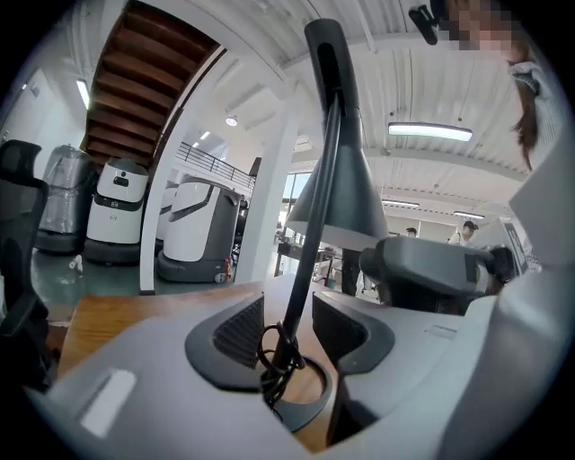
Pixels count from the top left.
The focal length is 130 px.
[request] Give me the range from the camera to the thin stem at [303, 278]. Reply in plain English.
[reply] Approximately 0.10 m.
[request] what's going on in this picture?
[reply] a gripper is reaching around a dark desk lamp on a wooden table in a bright workshop-like space, with big white and grey machines and a wooden staircase behind it.
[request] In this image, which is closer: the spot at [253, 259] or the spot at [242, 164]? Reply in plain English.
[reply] Closer: the spot at [253, 259]
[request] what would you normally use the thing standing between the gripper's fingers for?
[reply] it's a desk lamp, so it's for lighting up a work area.
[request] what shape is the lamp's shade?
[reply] roughly a cone
